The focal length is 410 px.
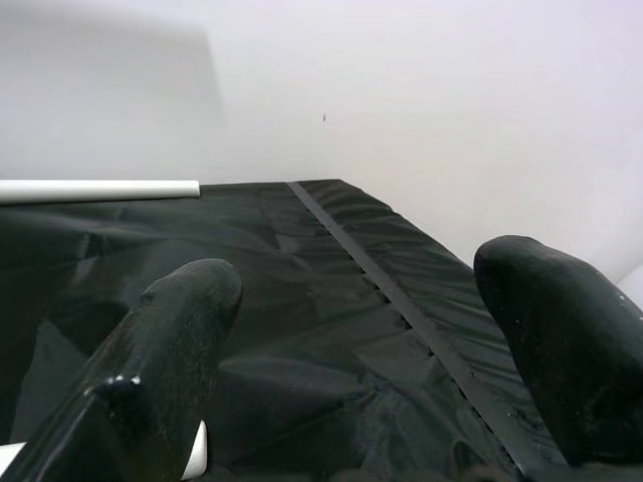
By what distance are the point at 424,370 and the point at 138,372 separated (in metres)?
0.222

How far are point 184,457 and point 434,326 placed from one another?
0.852ft

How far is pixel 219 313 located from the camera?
0.086 metres

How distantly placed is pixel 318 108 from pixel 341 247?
13.69 inches

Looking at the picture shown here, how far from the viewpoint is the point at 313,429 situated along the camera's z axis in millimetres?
197

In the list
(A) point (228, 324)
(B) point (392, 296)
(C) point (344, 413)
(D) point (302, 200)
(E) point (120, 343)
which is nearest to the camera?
(E) point (120, 343)

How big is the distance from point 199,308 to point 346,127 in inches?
27.13

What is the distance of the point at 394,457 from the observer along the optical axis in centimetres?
18.5

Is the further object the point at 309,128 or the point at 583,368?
the point at 309,128

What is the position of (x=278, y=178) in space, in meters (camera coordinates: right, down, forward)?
(-0.077, -0.096, 0.735)

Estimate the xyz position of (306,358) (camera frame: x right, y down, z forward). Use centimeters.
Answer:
(-0.9, 7.7, 24.8)

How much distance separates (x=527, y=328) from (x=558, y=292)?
11 mm

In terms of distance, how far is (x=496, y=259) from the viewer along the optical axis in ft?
0.303

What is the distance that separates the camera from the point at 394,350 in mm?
268

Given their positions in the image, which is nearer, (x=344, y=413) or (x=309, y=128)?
(x=344, y=413)

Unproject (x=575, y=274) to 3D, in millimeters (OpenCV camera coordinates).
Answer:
(46, 8, 74)

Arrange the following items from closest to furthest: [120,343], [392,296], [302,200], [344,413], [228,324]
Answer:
[120,343]
[228,324]
[344,413]
[392,296]
[302,200]

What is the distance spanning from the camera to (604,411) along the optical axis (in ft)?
0.201

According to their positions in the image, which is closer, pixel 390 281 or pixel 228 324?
pixel 228 324

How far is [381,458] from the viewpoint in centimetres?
18.4

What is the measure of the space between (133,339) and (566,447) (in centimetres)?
7.4

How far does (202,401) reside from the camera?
0.262ft

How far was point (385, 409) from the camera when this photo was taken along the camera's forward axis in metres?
0.213
